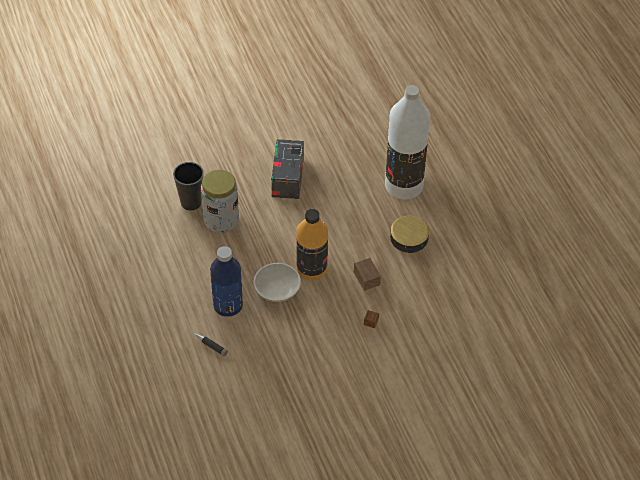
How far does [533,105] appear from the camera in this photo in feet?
11.351

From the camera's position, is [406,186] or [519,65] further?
[519,65]

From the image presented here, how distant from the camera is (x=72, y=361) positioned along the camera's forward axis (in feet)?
9.834

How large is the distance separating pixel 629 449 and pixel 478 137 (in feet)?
2.864

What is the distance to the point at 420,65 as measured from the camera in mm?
3539

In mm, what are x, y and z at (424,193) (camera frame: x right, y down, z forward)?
(239, -106, 3287)

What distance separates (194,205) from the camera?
3235mm

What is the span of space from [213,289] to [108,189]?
433 mm

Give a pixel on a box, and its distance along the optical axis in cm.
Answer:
[287, 169], 324.0 cm

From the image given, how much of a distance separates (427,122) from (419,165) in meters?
0.128

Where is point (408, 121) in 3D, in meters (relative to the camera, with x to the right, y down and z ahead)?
(0.190, -0.254, 3.084)

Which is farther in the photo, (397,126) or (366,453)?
(397,126)

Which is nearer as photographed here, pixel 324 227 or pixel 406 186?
pixel 324 227

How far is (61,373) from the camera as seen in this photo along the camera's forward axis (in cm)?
297.9

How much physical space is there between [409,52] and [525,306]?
801 millimetres

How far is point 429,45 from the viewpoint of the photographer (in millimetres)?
3583

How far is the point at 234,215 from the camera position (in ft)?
10.438

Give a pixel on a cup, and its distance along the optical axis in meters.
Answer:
[189, 184], 3.164 meters

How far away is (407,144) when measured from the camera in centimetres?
312.8
